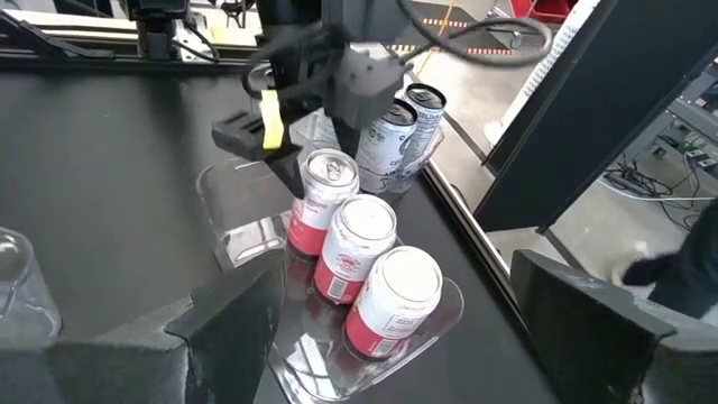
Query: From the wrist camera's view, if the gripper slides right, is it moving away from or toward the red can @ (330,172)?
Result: away from
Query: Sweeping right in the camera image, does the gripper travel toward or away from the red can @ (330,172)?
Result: away from
